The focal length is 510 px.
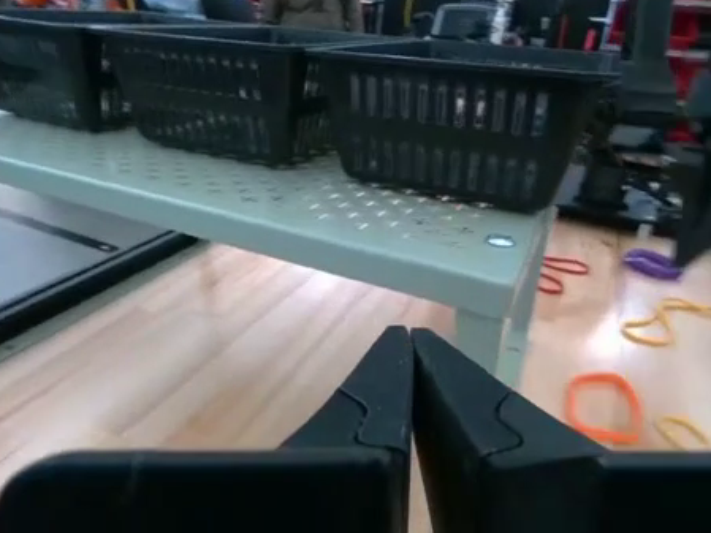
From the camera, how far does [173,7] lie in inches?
95.60

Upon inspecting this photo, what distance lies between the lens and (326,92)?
20.1 centimetres

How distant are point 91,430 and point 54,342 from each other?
3.98 inches

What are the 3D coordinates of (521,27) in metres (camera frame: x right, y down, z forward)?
(1.148, -1.651, 3.500)

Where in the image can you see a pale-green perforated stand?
[326,214]

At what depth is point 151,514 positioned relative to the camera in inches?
1.40

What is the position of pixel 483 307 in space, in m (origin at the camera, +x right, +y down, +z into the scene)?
(0.038, 0.012, 0.153)

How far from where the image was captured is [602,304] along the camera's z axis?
44.8cm

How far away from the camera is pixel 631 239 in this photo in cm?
58.8

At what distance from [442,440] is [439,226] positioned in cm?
11.8

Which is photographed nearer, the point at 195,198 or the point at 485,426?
the point at 485,426

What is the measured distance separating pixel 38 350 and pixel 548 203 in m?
0.340

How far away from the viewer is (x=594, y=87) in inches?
6.35

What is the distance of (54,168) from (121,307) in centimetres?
21.0

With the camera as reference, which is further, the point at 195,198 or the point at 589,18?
the point at 589,18

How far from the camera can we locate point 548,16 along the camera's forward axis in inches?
134.39

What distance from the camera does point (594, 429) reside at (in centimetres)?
31.0

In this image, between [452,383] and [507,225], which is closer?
[452,383]
